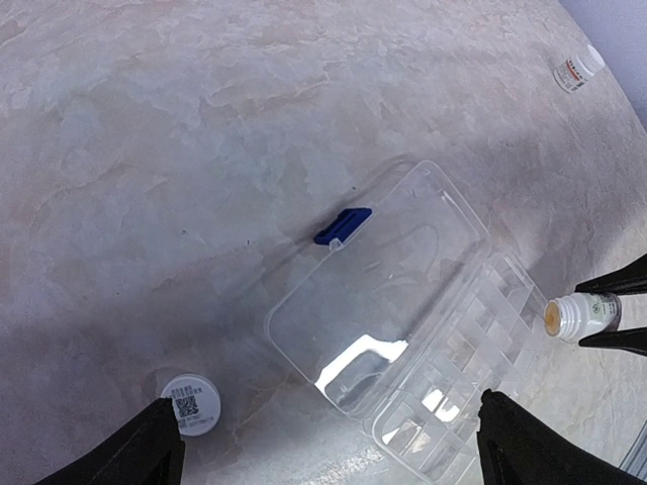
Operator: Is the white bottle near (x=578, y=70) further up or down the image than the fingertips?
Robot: up
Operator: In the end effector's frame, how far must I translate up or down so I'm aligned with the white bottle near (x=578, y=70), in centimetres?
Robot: up 12.9
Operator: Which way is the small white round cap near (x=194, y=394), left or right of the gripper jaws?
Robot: left
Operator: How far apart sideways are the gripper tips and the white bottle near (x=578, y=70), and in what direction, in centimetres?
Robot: right 27.3
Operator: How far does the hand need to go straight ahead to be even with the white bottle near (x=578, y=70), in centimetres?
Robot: 27.3
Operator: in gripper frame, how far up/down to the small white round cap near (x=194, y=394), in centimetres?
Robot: down 2.5
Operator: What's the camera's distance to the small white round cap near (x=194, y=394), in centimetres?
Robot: 12.9
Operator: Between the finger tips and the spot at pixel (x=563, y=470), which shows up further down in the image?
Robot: the spot at pixel (x=563, y=470)
